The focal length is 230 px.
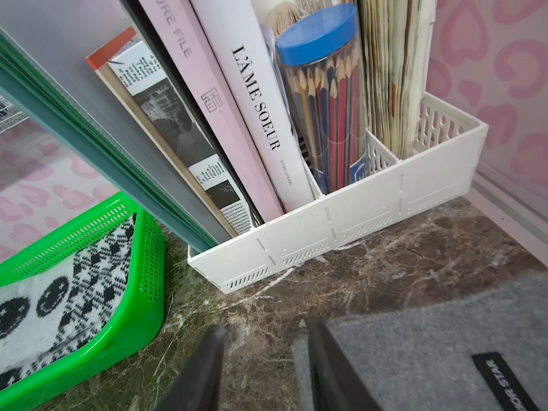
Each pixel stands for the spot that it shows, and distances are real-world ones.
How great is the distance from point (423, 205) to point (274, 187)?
6.93 inches

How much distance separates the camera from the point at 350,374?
0.069 metres

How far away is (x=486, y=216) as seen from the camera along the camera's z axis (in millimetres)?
264

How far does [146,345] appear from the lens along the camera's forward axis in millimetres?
302

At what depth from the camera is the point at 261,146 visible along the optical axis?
25.3cm

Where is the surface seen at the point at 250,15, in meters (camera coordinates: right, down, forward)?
(-0.019, -0.138, 0.180)

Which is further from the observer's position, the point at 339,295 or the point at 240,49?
the point at 339,295

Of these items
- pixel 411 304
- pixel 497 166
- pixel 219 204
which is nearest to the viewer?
pixel 411 304

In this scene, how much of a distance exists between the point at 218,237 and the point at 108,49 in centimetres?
19.4

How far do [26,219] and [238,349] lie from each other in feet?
2.085

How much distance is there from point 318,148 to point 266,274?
16.2 cm

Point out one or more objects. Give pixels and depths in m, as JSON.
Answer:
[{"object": "green basket", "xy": [135, 331], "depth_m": 0.269}]

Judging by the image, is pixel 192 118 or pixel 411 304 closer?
pixel 192 118

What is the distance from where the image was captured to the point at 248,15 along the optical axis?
17.9 centimetres

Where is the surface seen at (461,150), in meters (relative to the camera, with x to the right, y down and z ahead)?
(0.184, -0.050, 0.236)

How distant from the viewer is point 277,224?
0.245 meters

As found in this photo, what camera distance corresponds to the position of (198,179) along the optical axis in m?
0.257

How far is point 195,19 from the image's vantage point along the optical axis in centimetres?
14.6
